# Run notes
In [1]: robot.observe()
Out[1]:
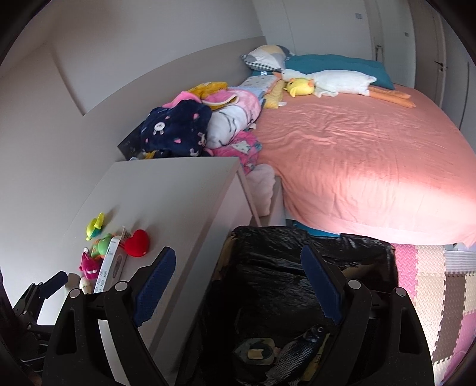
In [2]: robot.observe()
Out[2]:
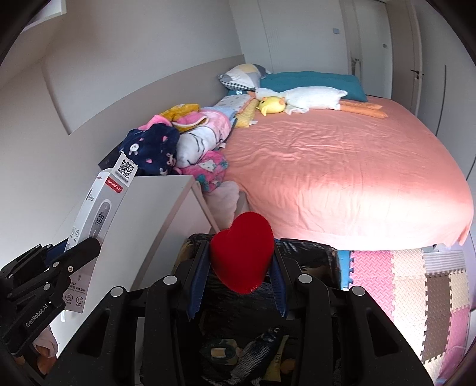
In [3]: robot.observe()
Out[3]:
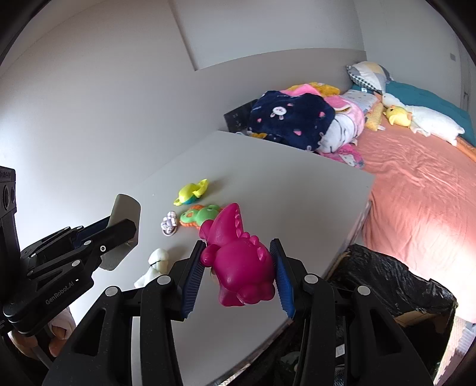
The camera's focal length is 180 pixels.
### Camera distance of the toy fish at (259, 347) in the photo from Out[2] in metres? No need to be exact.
The distance between the lens and the toy fish at (259, 347) in the photo from Out[2] is 0.31 metres.

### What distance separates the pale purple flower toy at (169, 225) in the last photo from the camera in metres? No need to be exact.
The camera sees the pale purple flower toy at (169, 225) in the last photo at a depth of 0.30 metres.

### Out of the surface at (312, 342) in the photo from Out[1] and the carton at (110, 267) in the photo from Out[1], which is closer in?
Of the carton at (110, 267) in the photo from Out[1] and the surface at (312, 342) in the photo from Out[1], the one nearer the lens is the carton at (110, 267) in the photo from Out[1].

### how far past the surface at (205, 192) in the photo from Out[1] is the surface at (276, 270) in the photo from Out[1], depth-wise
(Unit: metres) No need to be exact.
Taking the surface at (205, 192) in the photo from Out[1] as the reference, the surface at (276, 270) in the photo from Out[1] is farther away by 0.09 metres.

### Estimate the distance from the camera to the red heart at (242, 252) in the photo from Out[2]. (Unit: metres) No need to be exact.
The depth at the red heart at (242, 252) in the photo from Out[2] is 0.09 metres.

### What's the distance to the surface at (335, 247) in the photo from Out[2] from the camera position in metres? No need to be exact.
The camera is separated from the surface at (335, 247) in the photo from Out[2] by 0.84 metres.

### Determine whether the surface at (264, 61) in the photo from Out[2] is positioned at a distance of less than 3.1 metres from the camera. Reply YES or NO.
YES.

